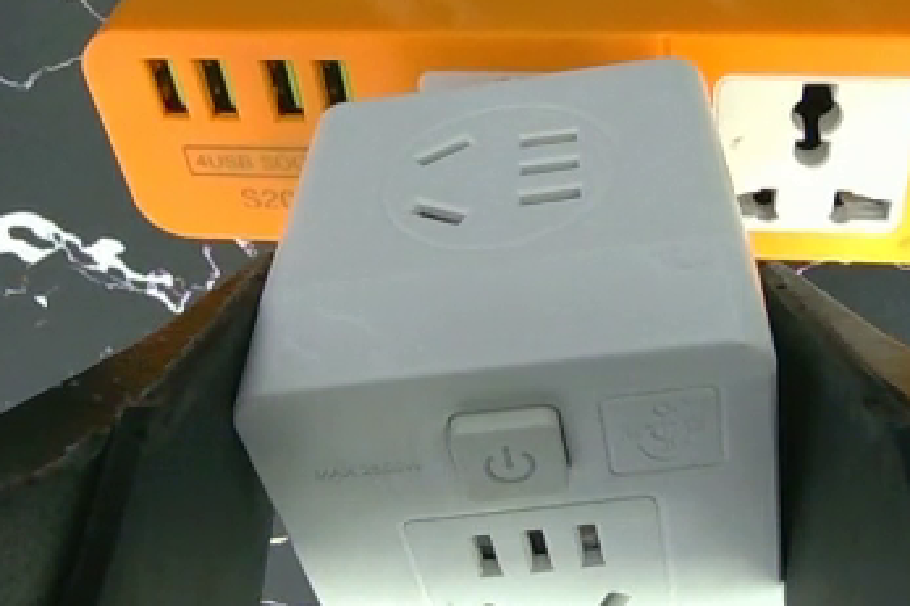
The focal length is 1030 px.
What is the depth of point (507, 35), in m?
0.166
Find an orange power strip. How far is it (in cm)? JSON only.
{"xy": [229, 45], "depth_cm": 17.4}
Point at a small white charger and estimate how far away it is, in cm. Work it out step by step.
Position in the image: (510, 392)
Endpoints: (240, 405), (772, 346)
Size in pixels = √((772 - 240)² + (405 - 346)²) = 535 px
Actual size ≈ 5.7 cm
Distance from the camera = focal length · actual size / size in pixels = 1030 · 5.7 / 535 = 11.0 cm
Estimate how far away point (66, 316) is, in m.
0.272
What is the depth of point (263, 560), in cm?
12.4
